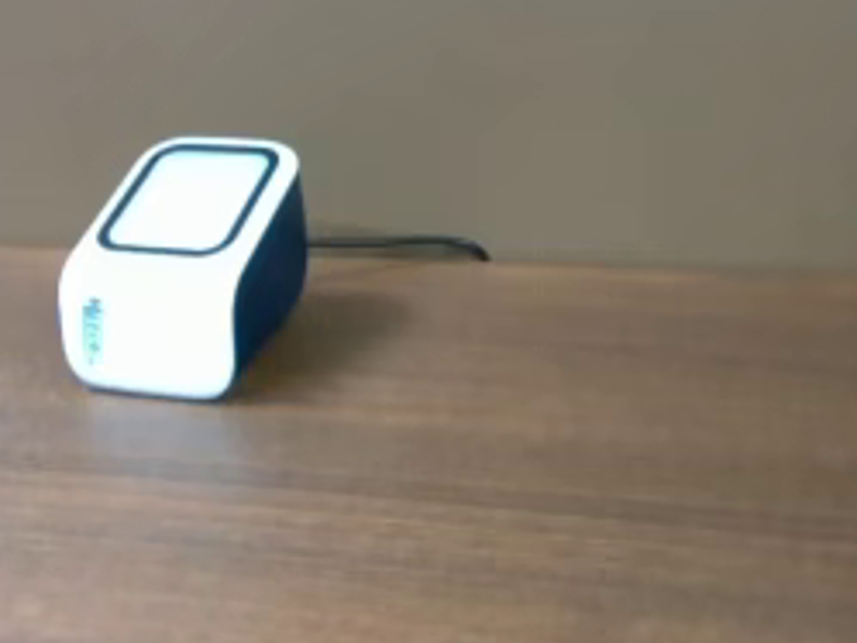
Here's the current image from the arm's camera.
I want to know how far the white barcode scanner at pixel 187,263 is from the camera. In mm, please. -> approx. 500 millimetres
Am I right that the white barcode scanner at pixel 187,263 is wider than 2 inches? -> yep
